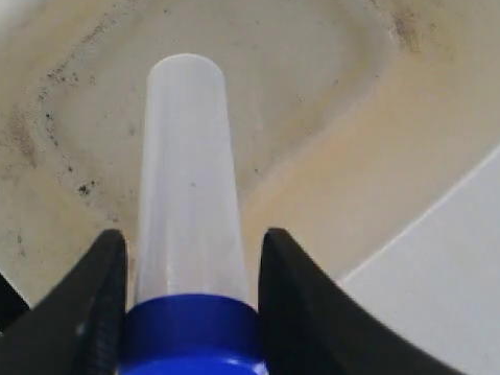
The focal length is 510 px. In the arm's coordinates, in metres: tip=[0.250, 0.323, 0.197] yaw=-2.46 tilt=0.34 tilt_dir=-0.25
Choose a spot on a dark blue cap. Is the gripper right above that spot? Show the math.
Dark blue cap: at (190, 345)
Spot straight below the gripper: (193, 267)
Error right in the image ≈ 0.003 m
Error up in the image ≈ -0.009 m
Image right, in the arm's axes = (cos(yaw), sin(yaw)) = (cos(-2.46), sin(-2.46)) = (-0.777, -0.630)
Image up, in the arm's axes = (-sin(yaw), cos(yaw)) = (0.630, -0.777)
Move = error right * image right + error up * image up = 0.003 * (-0.777, -0.630) + (-0.009) * (0.630, -0.777) = (-0.008, 0.005) m
New position = tip + move = (0.250, 0.323) + (-0.008, 0.005) = (0.242, 0.328) m
Distance to move = sqrt((-0.008)^2 + 0.005^2) = 0.009 m
Lined up (within 0.02 m)? 0.009 < 0.02, so yes
